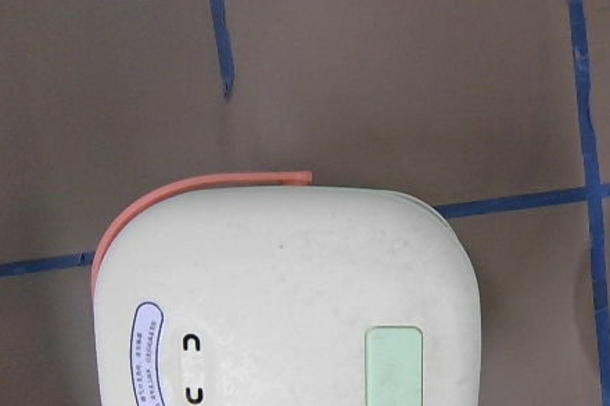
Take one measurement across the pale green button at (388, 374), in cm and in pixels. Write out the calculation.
Real size ≈ 2.5 cm
Endpoints: (366, 374), (422, 374)
Apparent size = 422 - 366 = 56 px
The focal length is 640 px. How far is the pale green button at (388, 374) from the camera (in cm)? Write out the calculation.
Distance = focal length · real size / apparent size = 640 · 2.5 / 56 = 28.6 cm
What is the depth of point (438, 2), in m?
0.439
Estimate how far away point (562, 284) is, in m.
0.464
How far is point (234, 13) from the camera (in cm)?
45.4
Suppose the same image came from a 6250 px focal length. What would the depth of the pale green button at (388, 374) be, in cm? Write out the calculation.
Distance = focal length · real size / apparent size = 6250 · 2.5 / 56 = 279.0 cm
